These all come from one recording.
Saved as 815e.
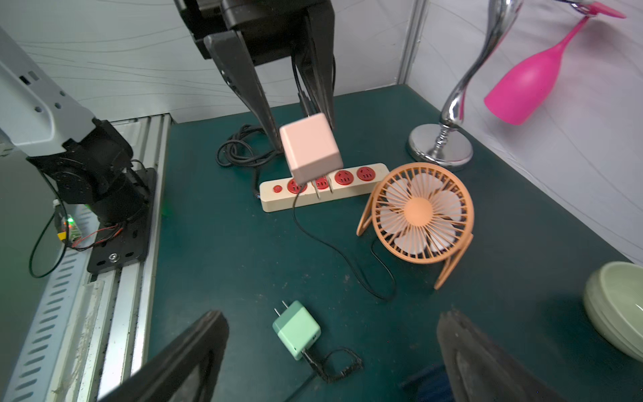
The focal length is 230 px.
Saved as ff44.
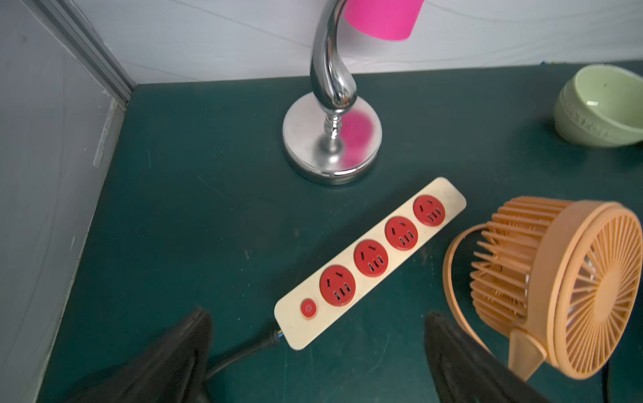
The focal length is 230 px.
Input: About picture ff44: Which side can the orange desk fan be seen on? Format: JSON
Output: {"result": "right"}
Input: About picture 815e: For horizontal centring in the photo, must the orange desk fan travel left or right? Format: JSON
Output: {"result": "left"}
